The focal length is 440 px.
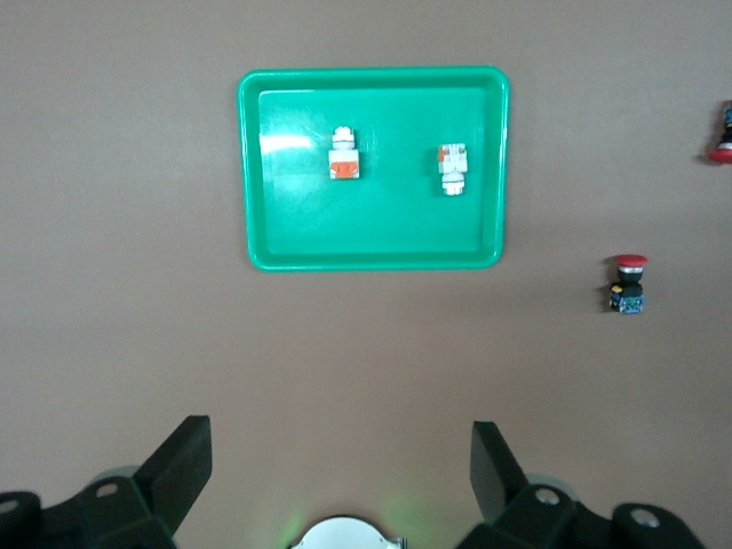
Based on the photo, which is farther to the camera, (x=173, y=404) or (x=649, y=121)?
(x=173, y=404)

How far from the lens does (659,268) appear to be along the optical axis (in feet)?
2.032

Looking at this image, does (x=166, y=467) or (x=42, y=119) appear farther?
(x=42, y=119)

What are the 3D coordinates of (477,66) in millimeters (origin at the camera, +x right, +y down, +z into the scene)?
(131, -258, 535)

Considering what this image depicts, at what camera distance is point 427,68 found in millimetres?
537

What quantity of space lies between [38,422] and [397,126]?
682 mm

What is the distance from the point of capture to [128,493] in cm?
10.4

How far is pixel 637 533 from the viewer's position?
9.1 cm

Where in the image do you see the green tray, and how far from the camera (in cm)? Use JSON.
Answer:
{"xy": [372, 261], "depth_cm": 59.9}

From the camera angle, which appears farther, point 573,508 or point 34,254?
point 34,254

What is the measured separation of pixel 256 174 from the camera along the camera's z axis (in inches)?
22.81

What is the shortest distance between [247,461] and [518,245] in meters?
0.516

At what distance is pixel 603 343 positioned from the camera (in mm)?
643

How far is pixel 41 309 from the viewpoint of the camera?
623 mm

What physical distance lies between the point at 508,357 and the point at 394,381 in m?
0.171

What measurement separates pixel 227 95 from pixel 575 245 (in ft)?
1.662

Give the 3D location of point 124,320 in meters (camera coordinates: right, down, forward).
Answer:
(-0.350, 0.059, 0.628)

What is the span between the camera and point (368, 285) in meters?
0.621

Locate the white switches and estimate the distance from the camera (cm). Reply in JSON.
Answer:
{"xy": [344, 153], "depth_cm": 55.0}
